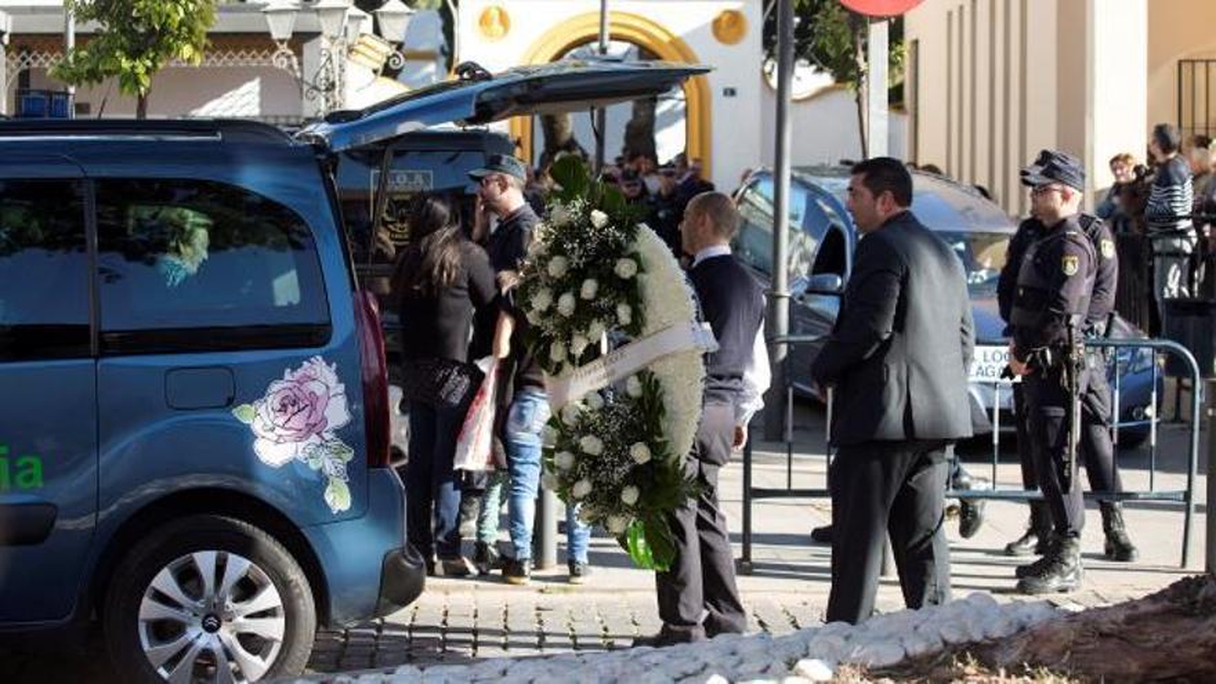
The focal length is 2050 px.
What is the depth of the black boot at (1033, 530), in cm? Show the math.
Endpoints: (1043, 500), (1010, 556)
True size ≈ 31.2 cm
Size in the image = √((1043 − 1010)² + (556 − 500)²) = 65 px
Depth = focal length × true size / size in the image = 2050 × 31.2 / 65 = 984.0 cm
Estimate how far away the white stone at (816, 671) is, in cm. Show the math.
Endpoints: (795, 664), (833, 675)
True size ≈ 10.8 cm
Size in the image = √((833 − 795)² + (675 − 664)²) = 40 px
Depth = focal length × true size / size in the image = 2050 × 10.8 / 40 = 553.5 cm
